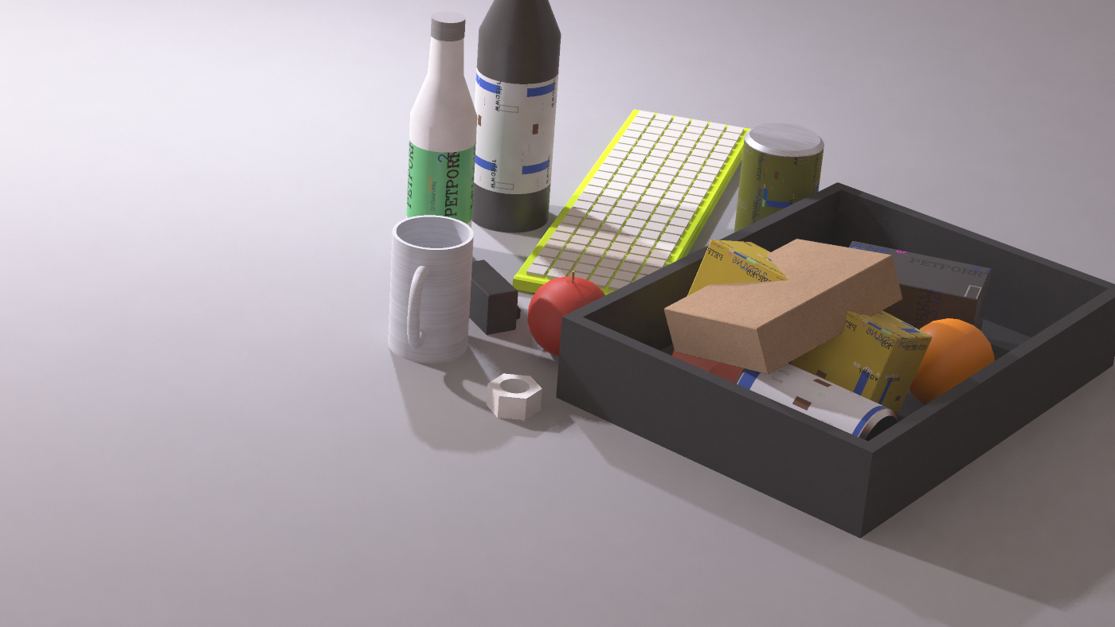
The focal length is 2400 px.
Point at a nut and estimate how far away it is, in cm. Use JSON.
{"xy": [514, 396], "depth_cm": 192.8}
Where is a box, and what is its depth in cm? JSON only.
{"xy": [784, 307], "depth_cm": 187.0}
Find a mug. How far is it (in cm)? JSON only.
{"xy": [430, 288], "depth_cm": 198.0}
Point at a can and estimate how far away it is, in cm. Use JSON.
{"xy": [776, 170], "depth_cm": 219.4}
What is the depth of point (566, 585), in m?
1.725
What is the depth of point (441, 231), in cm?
202.6
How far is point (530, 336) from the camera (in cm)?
206.7
